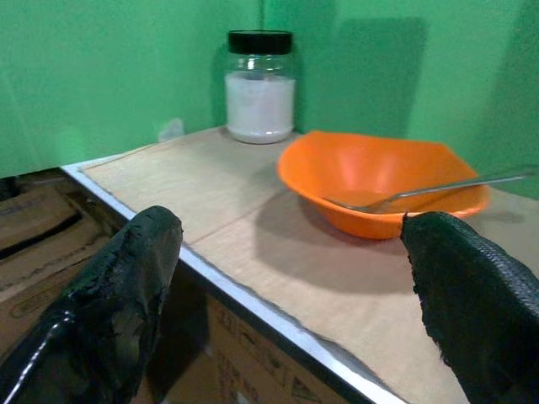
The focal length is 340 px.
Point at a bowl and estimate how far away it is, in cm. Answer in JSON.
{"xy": [379, 182], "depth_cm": 36.1}
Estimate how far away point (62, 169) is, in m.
0.442
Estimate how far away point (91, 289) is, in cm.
6.0
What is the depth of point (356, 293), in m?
0.238
